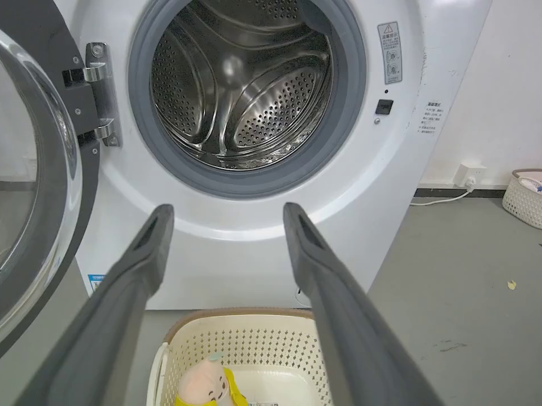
Which is farther away in this picture, the spot at (437, 354) or the spot at (376, 173)? Use a full sentence.
Answer: Between the spot at (437, 354) and the spot at (376, 173), the more distant from the lens is the spot at (437, 354).
How far from the spot at (279, 380) is the spot at (417, 148), in cm? No need to be exact. Use a full sentence.
Answer: From the spot at (417, 148) to the spot at (279, 380) it is 47 centimetres.
Would the spot at (279, 380) be farther from the viewpoint than the spot at (232, 142)? Yes or no?
Answer: No.
Which is more close to camera, the spot at (368, 153) or the spot at (239, 129)? Use a full sentence.
Answer: For the spot at (368, 153) versus the spot at (239, 129), closer to the camera is the spot at (368, 153).
What's the depth of the spot at (417, 148) in this frame, in cm? No need to be exact. Use a full sentence.
Answer: The camera sees the spot at (417, 148) at a depth of 46 centimetres.
